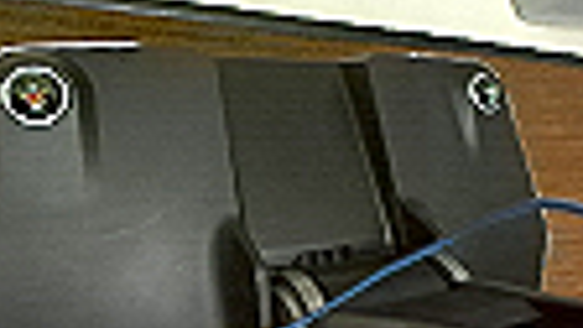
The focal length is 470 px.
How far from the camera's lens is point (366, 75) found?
0.579 meters

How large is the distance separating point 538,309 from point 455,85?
1.226ft

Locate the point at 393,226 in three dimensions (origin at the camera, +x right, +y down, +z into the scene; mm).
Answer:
(117, 72, 549)

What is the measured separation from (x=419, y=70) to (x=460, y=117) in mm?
82

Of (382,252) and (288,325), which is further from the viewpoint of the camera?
(382,252)

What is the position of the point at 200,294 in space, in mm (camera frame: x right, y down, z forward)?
(-82, 117, 426)

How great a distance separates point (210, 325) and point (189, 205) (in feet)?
0.362

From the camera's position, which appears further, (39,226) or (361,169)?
(361,169)

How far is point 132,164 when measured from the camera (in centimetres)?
43.9

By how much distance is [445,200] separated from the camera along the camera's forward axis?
1.876 feet

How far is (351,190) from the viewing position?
1.829 ft

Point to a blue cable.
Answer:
[398, 262]

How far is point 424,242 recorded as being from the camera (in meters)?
0.529

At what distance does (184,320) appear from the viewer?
16.37 inches

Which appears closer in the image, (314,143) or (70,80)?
(70,80)

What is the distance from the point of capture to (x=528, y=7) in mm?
1043

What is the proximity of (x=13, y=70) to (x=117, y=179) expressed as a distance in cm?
13.0

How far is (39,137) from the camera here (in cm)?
41.1
